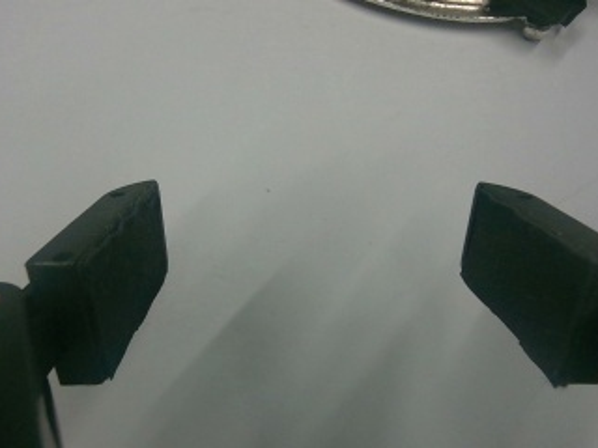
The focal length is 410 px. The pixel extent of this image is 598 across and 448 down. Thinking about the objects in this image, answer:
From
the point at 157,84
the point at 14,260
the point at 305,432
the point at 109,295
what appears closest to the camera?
the point at 109,295

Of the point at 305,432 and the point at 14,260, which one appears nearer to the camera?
the point at 305,432

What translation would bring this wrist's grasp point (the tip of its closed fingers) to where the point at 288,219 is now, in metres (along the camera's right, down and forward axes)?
(-0.006, 0.003, 0.034)

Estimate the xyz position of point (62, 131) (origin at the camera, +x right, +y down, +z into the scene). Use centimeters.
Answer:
(-9.7, -3.8, 16.3)

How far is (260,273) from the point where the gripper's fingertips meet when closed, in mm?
34

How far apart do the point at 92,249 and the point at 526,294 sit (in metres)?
0.084

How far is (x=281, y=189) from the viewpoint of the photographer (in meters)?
0.148

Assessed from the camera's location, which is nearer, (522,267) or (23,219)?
(522,267)

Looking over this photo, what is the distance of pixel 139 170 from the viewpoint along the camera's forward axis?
0.152m

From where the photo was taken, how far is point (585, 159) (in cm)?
15.7

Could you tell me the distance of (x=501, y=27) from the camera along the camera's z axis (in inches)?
7.98

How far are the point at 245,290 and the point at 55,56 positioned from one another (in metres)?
0.154

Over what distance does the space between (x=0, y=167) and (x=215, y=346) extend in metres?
0.113

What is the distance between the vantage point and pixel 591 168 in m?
0.154

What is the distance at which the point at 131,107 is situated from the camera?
17.1cm

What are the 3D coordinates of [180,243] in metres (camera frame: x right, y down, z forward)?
(-0.040, 0.007, 0.136)

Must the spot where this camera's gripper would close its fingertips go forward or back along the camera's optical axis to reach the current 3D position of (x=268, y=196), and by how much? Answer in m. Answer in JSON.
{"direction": "forward", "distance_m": 0.039}

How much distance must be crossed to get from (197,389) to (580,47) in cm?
22.2

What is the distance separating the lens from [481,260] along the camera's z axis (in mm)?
96

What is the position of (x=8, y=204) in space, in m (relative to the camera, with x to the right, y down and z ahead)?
(-0.105, -0.007, 0.144)

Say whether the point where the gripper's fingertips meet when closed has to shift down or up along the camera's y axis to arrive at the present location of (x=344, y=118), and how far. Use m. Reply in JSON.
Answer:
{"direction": "up", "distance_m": 0.039}

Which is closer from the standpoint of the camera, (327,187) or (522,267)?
(522,267)

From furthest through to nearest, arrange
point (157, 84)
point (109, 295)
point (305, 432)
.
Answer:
point (157, 84)
point (305, 432)
point (109, 295)

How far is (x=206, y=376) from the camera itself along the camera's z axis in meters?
0.113

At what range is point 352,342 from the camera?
0.119m

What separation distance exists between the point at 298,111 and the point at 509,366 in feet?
0.392

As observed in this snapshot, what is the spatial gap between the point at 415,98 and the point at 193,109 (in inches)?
3.74
